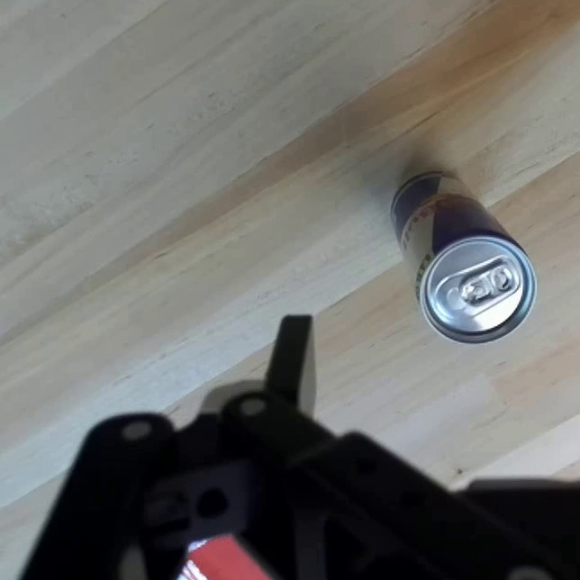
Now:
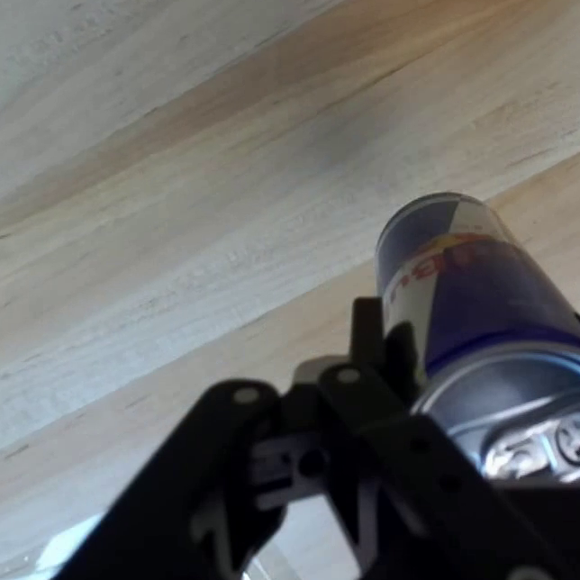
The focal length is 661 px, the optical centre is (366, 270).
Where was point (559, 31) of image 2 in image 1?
[539, 82]
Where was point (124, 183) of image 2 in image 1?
[246, 210]
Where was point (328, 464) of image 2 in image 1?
on the gripper
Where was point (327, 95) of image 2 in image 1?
[383, 139]
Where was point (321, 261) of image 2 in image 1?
[384, 254]
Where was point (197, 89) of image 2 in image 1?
[294, 142]
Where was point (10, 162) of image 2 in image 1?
[167, 202]
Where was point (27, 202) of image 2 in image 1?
[179, 229]
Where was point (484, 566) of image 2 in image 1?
on the gripper
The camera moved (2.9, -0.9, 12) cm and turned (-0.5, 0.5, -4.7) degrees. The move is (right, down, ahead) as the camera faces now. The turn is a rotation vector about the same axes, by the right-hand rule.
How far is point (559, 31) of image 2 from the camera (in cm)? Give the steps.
Match in image 1: (539, 82)
Lens distortion: small
Corrected for the turn = (539, 82) rotated by (0.5, -0.5, 4.7) degrees = (548, 91)
Shift in y = 91 − 31 = 60 px
Pixels from centre = 91 − 270 = -179 px
Depth = (focal length × move down − pixels from centre × move ahead) ÷ shift = (661 × (-0.9) − (-179) × 12) ÷ 60 = (-594.9 − (-2148)) ÷ 60 = 1553.1 ÷ 60 = 25.9 cm
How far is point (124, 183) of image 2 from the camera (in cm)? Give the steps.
Match in image 1: (246, 210)
Lens distortion: small
Corrected for the turn = (246, 210) rotated by (0.5, -0.5, 4.7) degrees = (246, 194)
Shift in x = 246 − 124 = 122 px
Pixels from centre = 246 − 366 = -120 px
Depth = (focal length × move right − pixels from centre × move ahead) ÷ shift = (661 × 2.9 − (-120) × 12) ÷ 122 = (1916.9 − (-1440)) ÷ 122 = 3356.9 ÷ 122 = 27.5 cm
